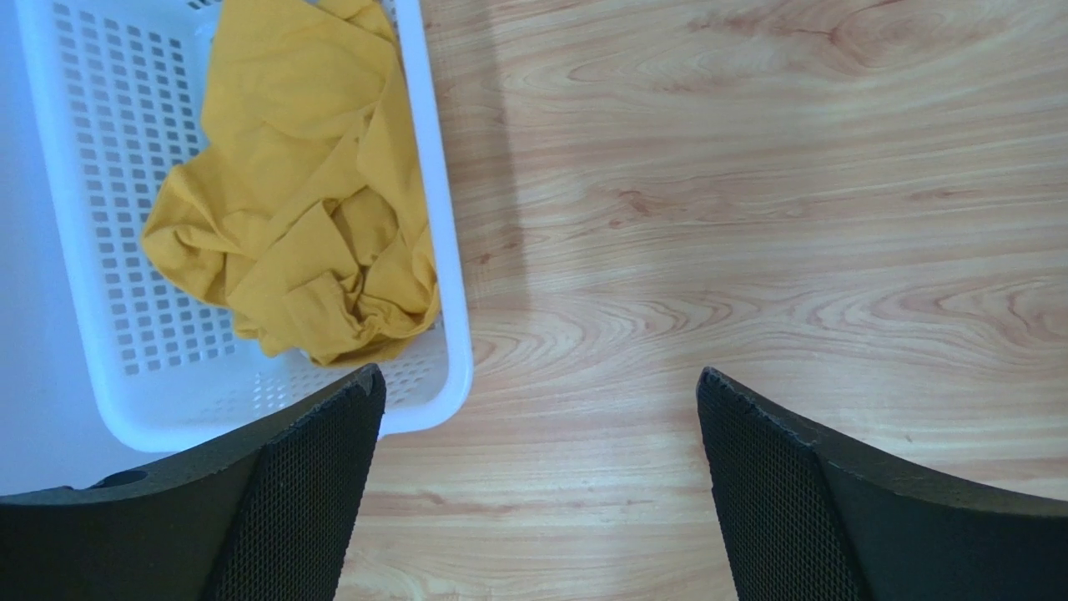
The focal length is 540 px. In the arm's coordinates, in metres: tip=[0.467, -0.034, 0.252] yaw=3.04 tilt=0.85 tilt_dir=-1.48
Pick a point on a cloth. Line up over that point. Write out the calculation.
Cloth: pixel (287, 232)
Spot straight below the gripper: (613, 318)
Offset right in the picture ≈ -0.220 m
Offset up in the picture ≈ 0.057 m
Picture right, in the arm's axes = (cos(yaw), sin(yaw)) = (cos(3.04), sin(3.04)) = (-0.995, 0.101)
Picture up, in the arm's axes = (-sin(yaw), cos(yaw)) = (-0.101, -0.995)
Move = offset right × picture right + offset up × picture up = -0.220 × (-0.995, 0.101) + 0.057 × (-0.101, -0.995) = (0.213, -0.079) m
New position = tip + move = (0.467, -0.034) + (0.213, -0.079) = (0.680, -0.113) m
Length of the move = √(0.213² + (-0.079)²) = 0.227 m
Lined up before the move (within 0.02 m)? 0.227 ≥ 0.02, so no
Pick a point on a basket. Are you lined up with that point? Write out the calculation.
Basket: pixel (187, 381)
Spot straight below the gripper: (613, 318)
Offset right in the picture ≈ -0.303 m
Offset up in the picture ≈ -0.051 m
Picture right, in the arm's axes = (cos(yaw), sin(yaw)) = (cos(3.04), sin(3.04)) = (-0.995, 0.101)
Picture up, in the arm's axes = (-sin(yaw), cos(yaw)) = (-0.101, -0.995)
Move = offset right × picture right + offset up × picture up = -0.303 × (-0.995, 0.101) + (-0.051) × (-0.101, -0.995) = (0.307, 0.020) m
New position = tip + move = (0.467, -0.034) + (0.307, 0.020) = (0.774, -0.014) m
Length of the move = √(0.307² + 0.020²) = 0.308 m
Lined up (within 0.02 m)? 0.308 ≥ 0.02, so no
